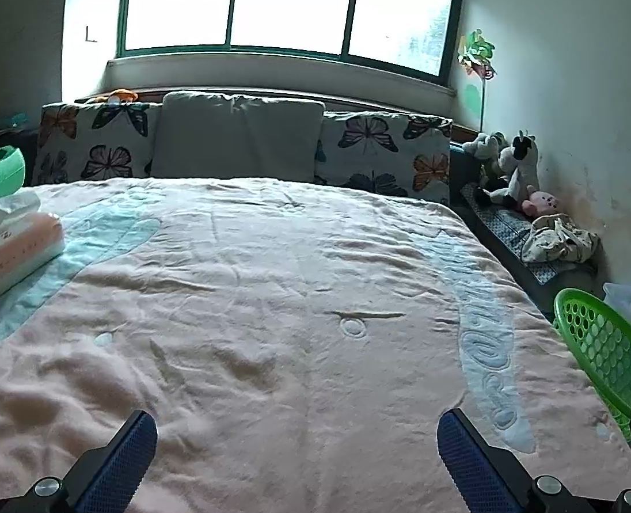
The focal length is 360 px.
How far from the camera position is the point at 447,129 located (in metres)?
1.310

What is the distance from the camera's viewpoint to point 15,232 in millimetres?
299

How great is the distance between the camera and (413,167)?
1.286 meters

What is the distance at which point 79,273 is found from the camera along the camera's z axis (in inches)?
13.27

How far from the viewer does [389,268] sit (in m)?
0.429

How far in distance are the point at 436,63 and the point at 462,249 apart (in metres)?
2.016

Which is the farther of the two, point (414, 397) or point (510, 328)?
point (510, 328)

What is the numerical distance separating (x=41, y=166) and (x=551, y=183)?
201.9 centimetres

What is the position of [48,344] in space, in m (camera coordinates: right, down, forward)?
(-0.235, 0.068, 0.240)

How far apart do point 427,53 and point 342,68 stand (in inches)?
24.63

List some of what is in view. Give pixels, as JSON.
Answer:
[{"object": "window", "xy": [289, 2]}]

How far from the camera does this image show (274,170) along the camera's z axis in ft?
3.949

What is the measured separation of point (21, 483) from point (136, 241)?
12.85 inches

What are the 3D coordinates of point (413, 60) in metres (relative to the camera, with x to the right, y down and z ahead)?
(0.631, -1.283, 1.973)

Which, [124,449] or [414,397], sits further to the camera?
[414,397]

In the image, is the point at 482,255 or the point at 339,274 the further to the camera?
the point at 482,255

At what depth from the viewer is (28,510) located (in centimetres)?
4.1

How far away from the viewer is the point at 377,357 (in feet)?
0.956
